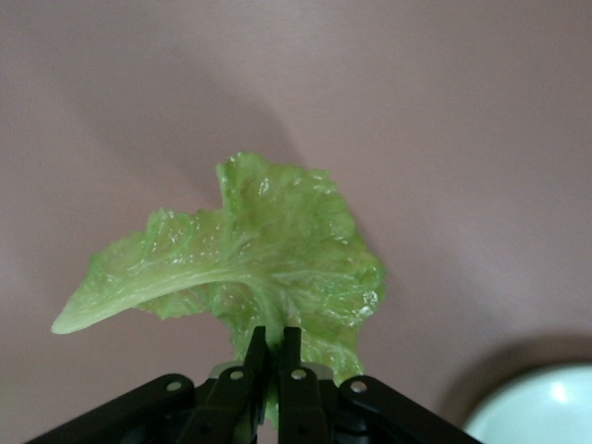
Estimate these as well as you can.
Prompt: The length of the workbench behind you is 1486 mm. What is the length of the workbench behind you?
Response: 1486 mm

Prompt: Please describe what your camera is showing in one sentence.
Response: A black gripper is holding a green lettuce leaf above a plain pinkish surface, with part of a pale, shiny round dish at the lower right.

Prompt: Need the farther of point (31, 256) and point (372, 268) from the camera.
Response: Point (31, 256).

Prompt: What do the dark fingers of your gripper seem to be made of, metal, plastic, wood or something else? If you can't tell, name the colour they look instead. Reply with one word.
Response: Black

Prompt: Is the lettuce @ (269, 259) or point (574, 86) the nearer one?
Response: The lettuce @ (269, 259).

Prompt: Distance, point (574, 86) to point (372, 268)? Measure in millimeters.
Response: 204 millimeters.

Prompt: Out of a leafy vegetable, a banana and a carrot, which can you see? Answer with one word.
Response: Vegetable

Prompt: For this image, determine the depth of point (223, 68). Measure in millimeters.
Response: 260 millimeters.

